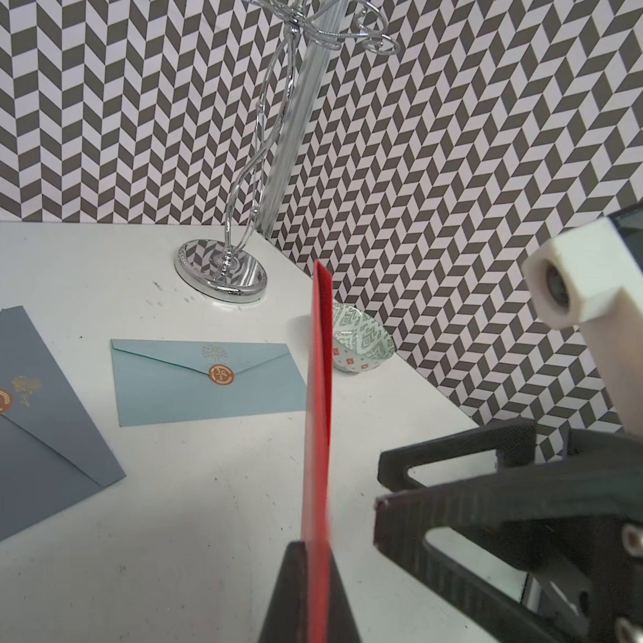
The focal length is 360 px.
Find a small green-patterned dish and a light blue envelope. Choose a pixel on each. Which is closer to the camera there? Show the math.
Small green-patterned dish: pixel (364, 344), depth ≈ 50.7 cm
Light blue envelope: pixel (167, 389), depth ≈ 37.6 cm
Compare the depths: 37.6 < 50.7
Answer: light blue envelope
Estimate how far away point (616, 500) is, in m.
0.09
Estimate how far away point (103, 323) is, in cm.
41.0
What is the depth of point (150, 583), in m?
0.25
